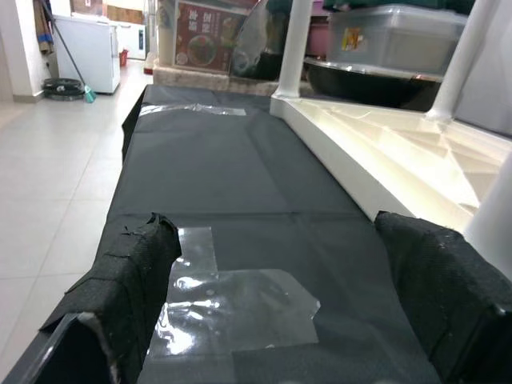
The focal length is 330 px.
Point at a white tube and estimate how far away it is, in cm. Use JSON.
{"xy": [443, 108], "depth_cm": 61.0}
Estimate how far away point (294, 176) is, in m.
0.36
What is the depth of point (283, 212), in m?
0.28
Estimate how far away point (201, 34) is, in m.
1.03
